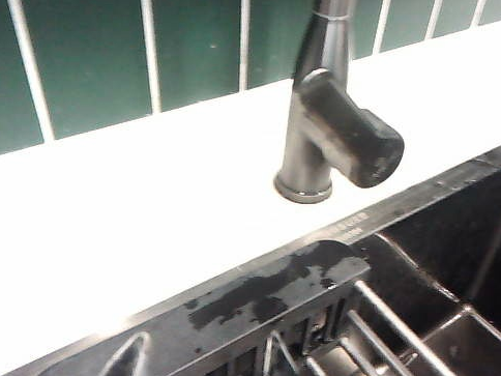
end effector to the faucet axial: 0.17 m
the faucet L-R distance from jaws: right 0.05 m
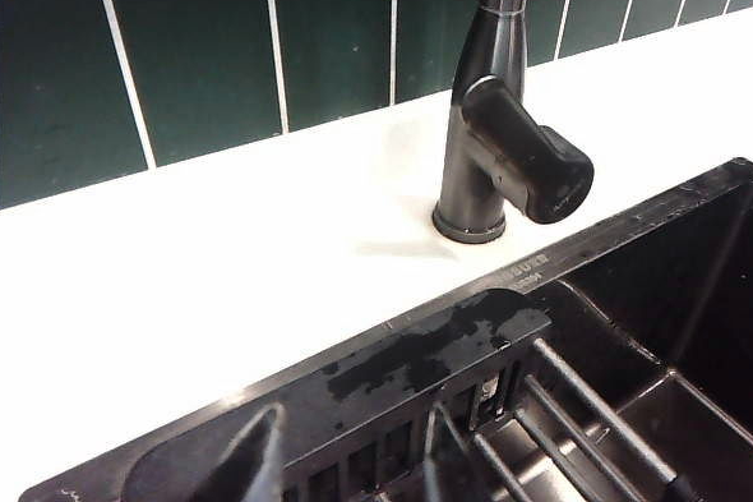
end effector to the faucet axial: 0.17 m
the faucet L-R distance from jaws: right 0.05 m
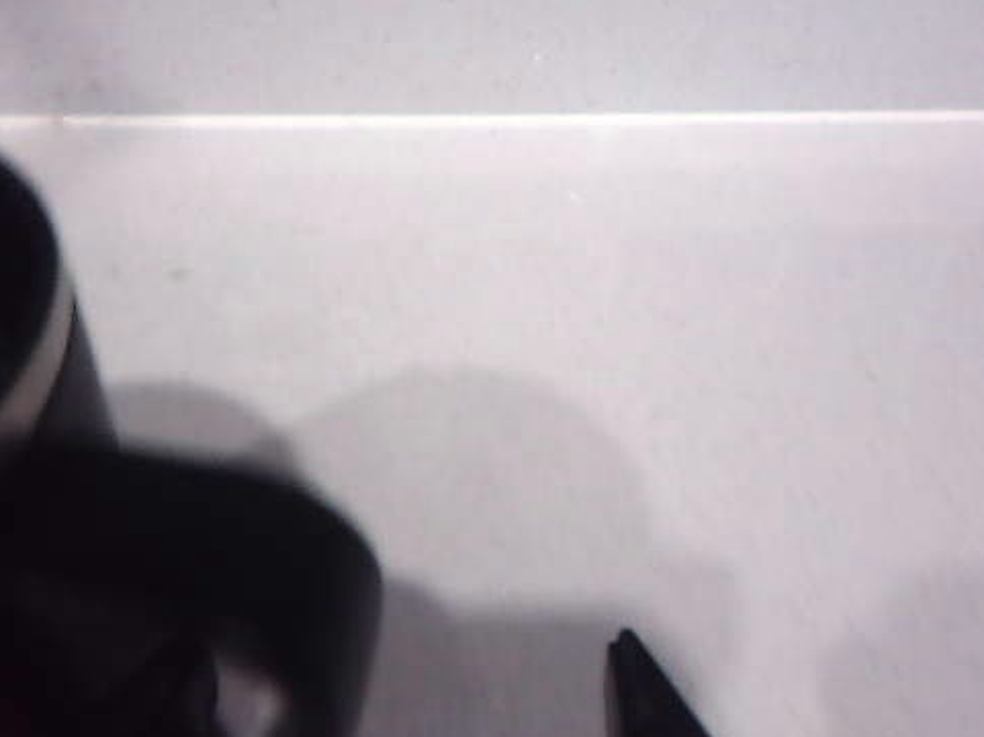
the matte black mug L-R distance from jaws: left 0.03 m
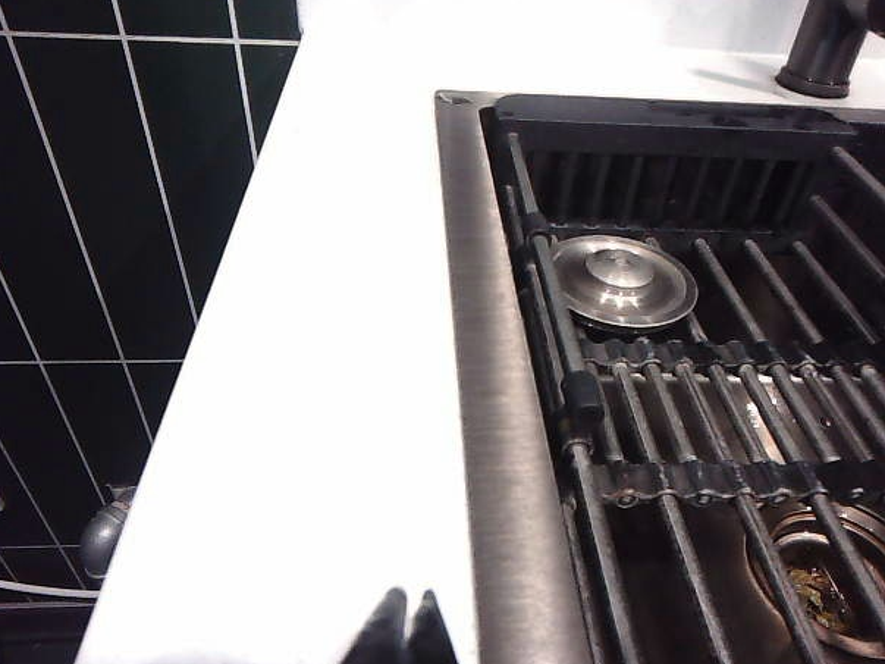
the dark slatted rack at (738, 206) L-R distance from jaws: right 0.17 m
